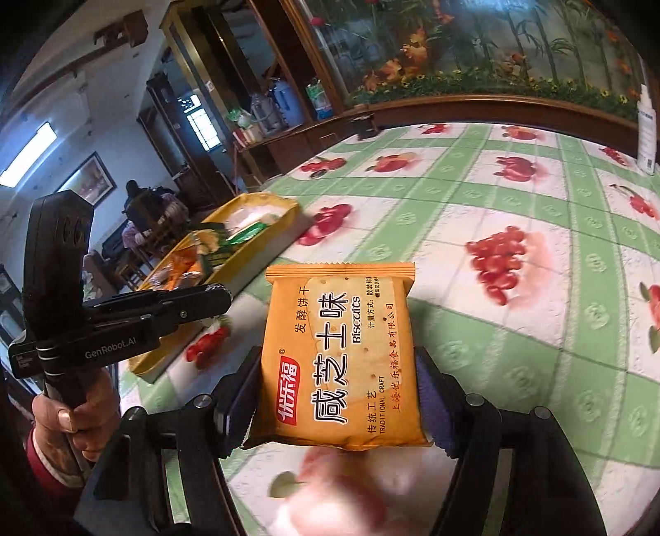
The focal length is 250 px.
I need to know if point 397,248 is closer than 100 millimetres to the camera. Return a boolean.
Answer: False
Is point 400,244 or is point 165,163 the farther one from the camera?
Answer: point 165,163
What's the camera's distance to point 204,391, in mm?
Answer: 191
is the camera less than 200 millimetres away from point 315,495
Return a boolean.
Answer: True
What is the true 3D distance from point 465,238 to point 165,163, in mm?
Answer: 5398
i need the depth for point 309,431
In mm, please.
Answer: 86
